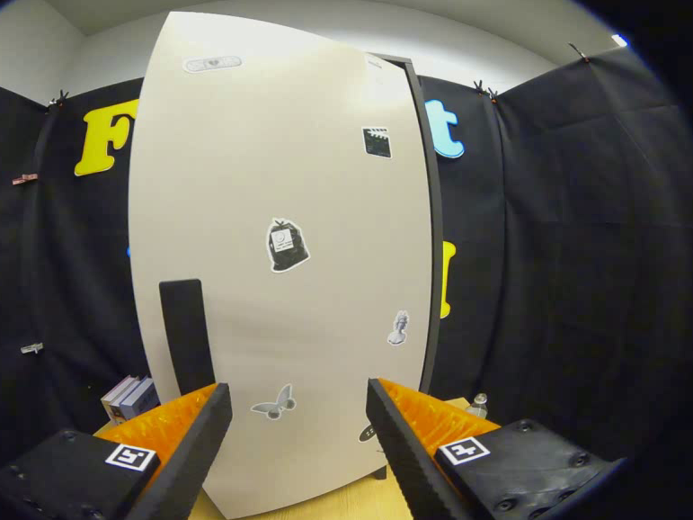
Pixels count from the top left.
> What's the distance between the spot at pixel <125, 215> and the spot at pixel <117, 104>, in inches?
18 inches
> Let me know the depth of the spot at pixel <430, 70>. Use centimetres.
90 centimetres
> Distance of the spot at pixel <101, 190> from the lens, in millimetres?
622 millimetres
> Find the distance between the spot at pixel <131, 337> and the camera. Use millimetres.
662 millimetres
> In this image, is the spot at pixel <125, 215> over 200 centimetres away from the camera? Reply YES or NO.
NO
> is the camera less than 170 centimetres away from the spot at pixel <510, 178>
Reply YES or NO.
YES
